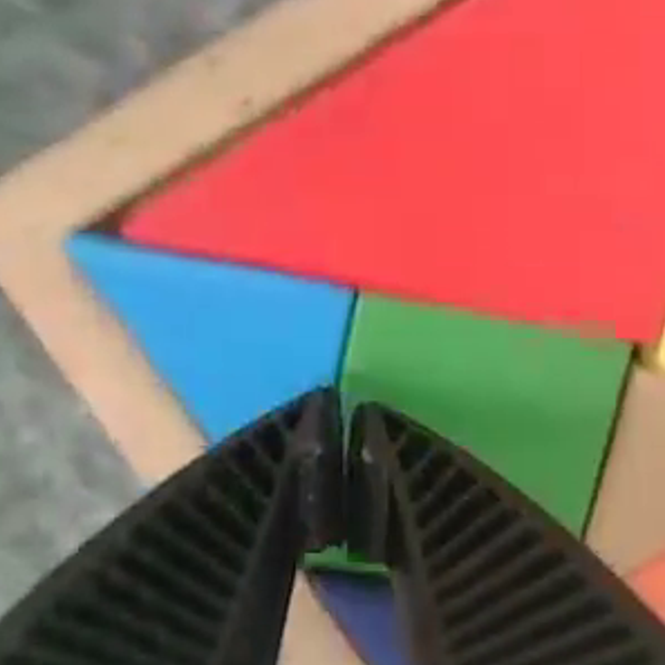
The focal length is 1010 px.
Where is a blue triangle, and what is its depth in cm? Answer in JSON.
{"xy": [238, 339], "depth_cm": 12.2}
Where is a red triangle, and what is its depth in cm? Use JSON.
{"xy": [507, 164], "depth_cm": 12.2}
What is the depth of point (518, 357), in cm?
12.5
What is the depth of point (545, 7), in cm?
11.9
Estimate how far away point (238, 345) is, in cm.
12.2
